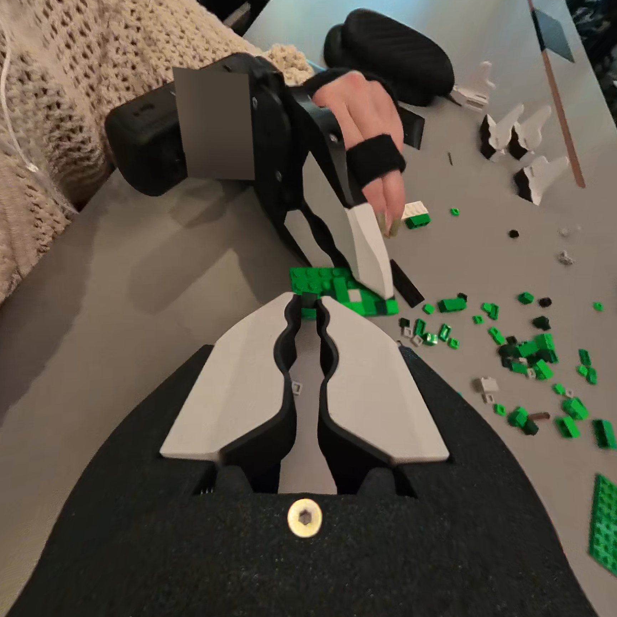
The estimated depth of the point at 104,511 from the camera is 2.0 inches.
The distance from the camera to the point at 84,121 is 8.4 inches.
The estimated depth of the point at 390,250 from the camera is 11.0 inches.
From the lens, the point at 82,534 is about 1.9 inches away.
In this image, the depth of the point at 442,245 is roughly 11.9 inches.
